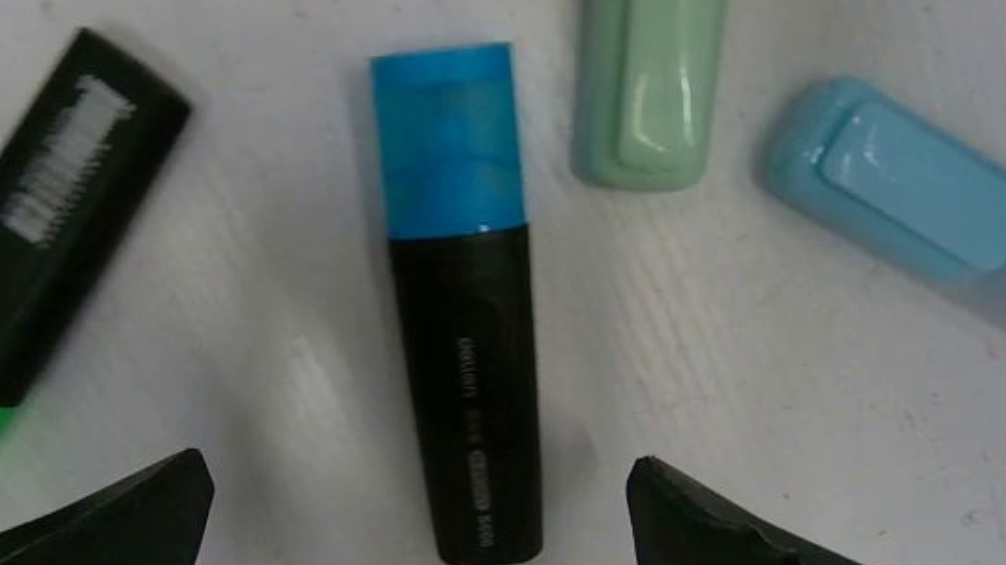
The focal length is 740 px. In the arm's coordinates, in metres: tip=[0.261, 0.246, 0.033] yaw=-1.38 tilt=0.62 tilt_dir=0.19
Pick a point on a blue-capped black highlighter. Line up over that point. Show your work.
Blue-capped black highlighter: pixel (443, 102)
Going straight down, the gripper lands at: (417, 461)
Error right in the picture ~ 0.004 m
Error up in the picture ~ 0.070 m
Picture right, in the arm's axes = (cos(yaw), sin(yaw)) = (cos(-1.38), sin(-1.38)) = (0.190, -0.982)
Picture up, in the arm's axes = (-sin(yaw), cos(yaw)) = (0.982, 0.190)
Move = error right * picture right + error up * picture up = 0.004 * (0.190, -0.982) + 0.070 * (0.982, 0.190) = (0.070, 0.009) m
Target = tip + move = (0.261, 0.246) + (0.070, 0.009) = (0.331, 0.255) m
Length of the move = sqrt(0.070**2 + 0.009**2) = 0.071 m
Lined up before moving (within 0.02 m)? 0.071 >= 0.02, so no
